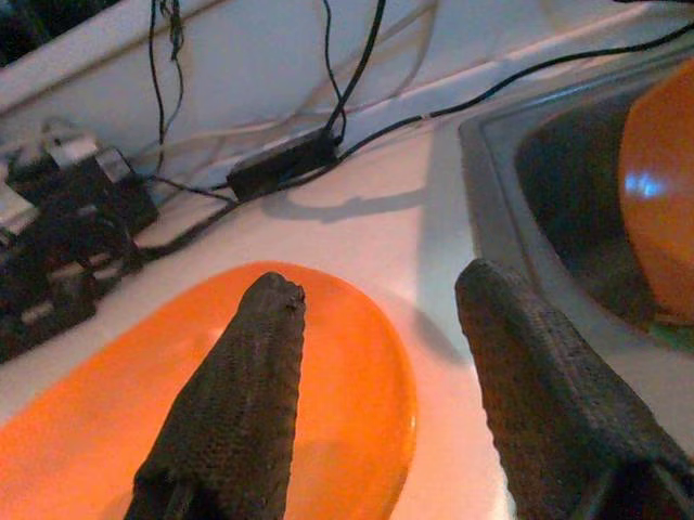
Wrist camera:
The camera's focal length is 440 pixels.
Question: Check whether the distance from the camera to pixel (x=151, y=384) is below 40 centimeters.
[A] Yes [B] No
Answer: [A] Yes

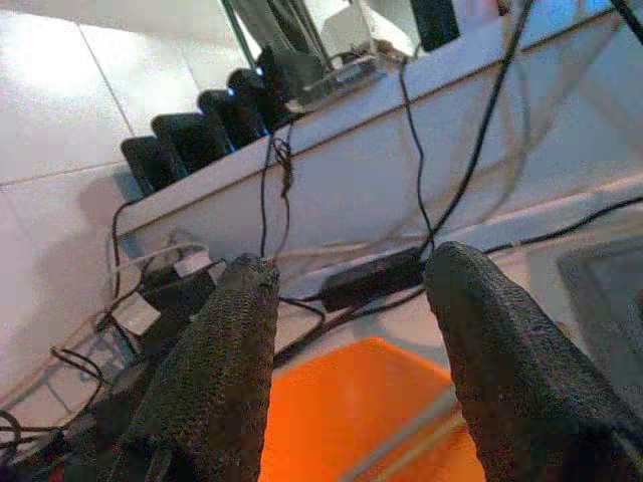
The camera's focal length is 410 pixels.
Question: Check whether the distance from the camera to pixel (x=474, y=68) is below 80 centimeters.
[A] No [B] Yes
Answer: [B] Yes

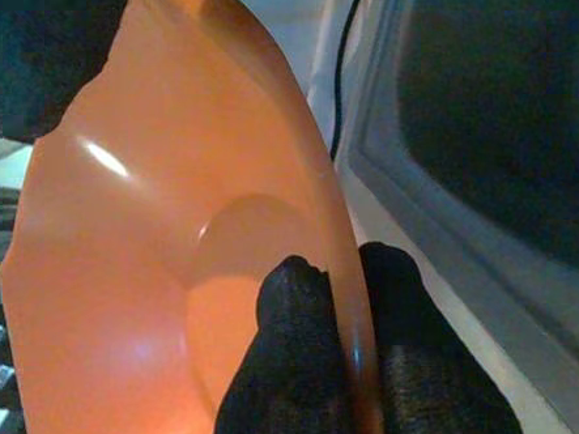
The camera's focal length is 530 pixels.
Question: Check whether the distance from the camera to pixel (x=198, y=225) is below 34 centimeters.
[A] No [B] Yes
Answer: [B] Yes

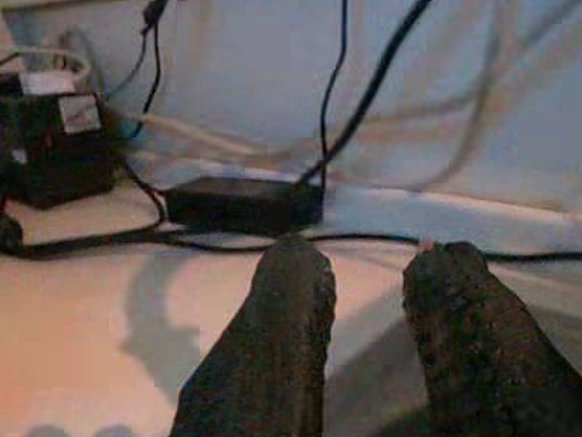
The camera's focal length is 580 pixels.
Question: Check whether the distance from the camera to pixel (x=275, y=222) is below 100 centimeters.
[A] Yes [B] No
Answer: [A] Yes

